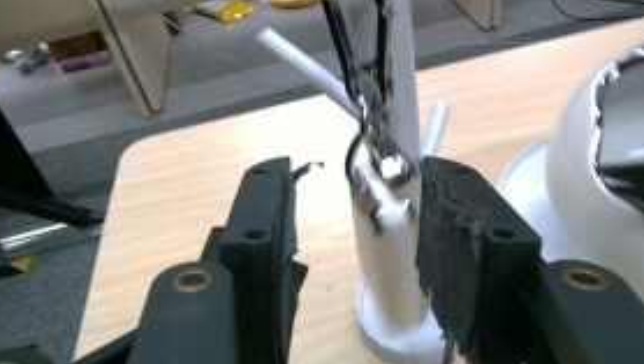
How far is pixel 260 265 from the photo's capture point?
75 mm

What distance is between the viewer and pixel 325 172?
37.7 centimetres

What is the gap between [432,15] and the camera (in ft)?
6.765

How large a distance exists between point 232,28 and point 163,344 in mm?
2453

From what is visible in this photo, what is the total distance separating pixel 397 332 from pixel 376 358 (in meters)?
0.020

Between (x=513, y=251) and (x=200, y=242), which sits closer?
(x=513, y=251)

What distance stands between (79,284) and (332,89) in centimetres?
127.3

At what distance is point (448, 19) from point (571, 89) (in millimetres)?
1748

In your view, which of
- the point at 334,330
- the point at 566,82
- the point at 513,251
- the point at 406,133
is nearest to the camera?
the point at 513,251

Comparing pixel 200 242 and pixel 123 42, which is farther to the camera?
pixel 123 42

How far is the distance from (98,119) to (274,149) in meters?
1.727

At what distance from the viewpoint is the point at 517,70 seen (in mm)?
430

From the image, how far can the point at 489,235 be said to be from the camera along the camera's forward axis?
0.076 meters

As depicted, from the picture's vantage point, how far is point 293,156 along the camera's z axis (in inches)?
15.63

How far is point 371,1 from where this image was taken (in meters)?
0.139

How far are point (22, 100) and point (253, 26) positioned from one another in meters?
1.061

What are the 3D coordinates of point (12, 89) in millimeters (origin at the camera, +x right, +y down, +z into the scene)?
(-1377, -413, 2197)

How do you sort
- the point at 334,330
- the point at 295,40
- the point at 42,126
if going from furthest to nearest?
the point at 295,40 → the point at 42,126 → the point at 334,330

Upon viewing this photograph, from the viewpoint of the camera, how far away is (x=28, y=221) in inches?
55.97

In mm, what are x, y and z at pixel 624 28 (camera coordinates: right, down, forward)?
(275, -139, 452)

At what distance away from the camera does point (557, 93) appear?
1.308 ft

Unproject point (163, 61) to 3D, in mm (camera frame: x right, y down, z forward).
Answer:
(-680, -517, 2128)

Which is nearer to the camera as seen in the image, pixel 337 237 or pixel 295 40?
pixel 337 237
